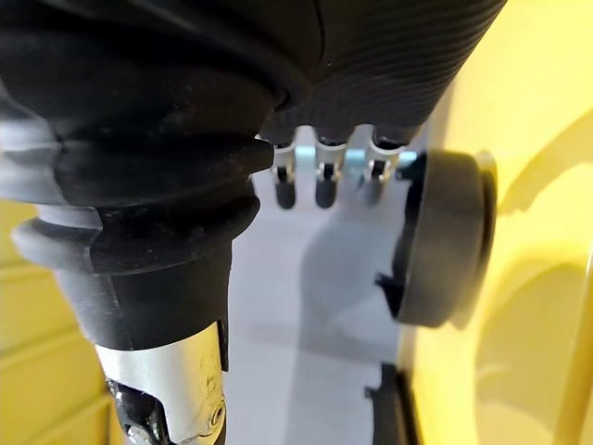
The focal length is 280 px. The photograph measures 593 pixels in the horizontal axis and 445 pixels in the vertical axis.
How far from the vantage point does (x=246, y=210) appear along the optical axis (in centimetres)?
6.7

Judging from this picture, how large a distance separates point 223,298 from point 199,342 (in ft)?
0.04

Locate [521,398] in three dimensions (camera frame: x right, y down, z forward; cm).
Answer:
(11.8, 8.3, 14.3)

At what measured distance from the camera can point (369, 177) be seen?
14.8cm

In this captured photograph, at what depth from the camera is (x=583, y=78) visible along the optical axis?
4.53 inches

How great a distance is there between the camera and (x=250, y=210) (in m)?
0.07

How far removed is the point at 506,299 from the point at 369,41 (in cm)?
17.2

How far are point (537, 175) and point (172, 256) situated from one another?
0.589 feet

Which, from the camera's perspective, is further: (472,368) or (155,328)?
(472,368)

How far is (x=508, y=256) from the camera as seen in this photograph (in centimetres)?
16.7

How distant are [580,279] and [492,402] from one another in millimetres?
101

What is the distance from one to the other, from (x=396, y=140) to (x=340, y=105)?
0.111 ft

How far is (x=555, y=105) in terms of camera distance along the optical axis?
0.439 feet

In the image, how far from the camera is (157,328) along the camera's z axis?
2.80 inches

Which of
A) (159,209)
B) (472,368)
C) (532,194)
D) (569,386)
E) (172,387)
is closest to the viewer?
(159,209)

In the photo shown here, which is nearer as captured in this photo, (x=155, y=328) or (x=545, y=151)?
(x=155, y=328)

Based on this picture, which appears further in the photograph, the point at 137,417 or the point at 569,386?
the point at 569,386

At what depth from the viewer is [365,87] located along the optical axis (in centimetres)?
7.7

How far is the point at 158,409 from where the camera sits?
0.250 ft

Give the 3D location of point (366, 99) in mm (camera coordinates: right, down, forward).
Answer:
(23, -39, 82)

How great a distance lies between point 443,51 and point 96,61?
67 millimetres

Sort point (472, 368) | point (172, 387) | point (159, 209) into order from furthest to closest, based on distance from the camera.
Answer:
point (472, 368)
point (172, 387)
point (159, 209)

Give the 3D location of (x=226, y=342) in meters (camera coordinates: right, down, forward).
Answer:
(-0.019, 0.033, 0.087)
